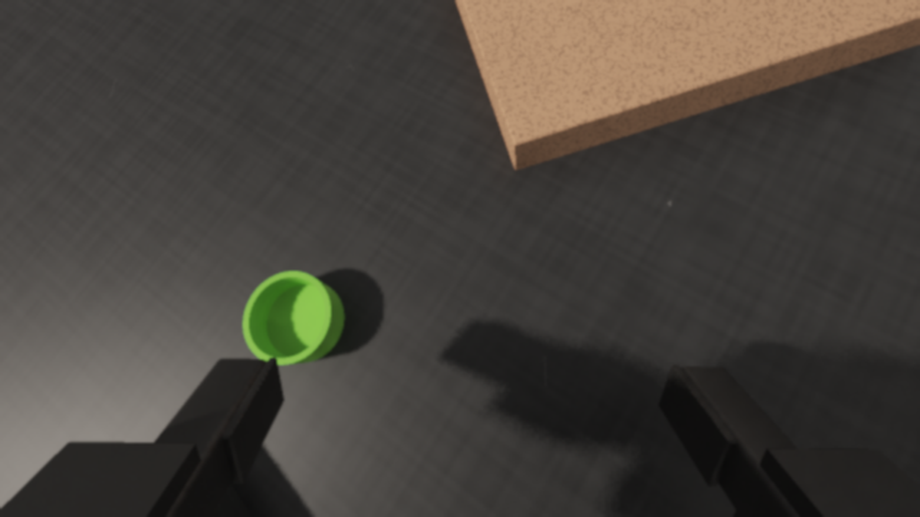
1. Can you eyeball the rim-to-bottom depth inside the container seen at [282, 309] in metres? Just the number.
0.01
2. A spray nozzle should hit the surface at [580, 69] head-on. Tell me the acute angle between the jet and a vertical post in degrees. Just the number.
0
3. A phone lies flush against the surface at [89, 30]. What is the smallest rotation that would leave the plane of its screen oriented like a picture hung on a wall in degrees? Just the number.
90
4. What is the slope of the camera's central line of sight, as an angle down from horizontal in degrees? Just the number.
72
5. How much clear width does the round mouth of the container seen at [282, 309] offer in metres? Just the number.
0.03
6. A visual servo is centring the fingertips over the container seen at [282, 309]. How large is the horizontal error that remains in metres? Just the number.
0.08
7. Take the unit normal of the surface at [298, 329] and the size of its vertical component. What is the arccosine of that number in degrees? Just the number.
0
